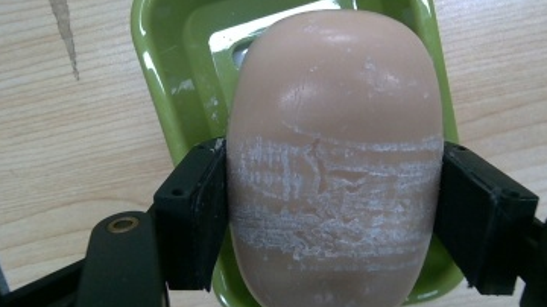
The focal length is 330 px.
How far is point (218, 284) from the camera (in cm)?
11.4
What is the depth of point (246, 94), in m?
0.07
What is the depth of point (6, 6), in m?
0.14
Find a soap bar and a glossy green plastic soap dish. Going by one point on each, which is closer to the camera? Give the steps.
Soap bar: at (335, 137), depth: about 6.4 cm
Glossy green plastic soap dish: at (202, 14), depth: about 12.3 cm
Compare the depths: 6.4 < 12.3
Answer: soap bar
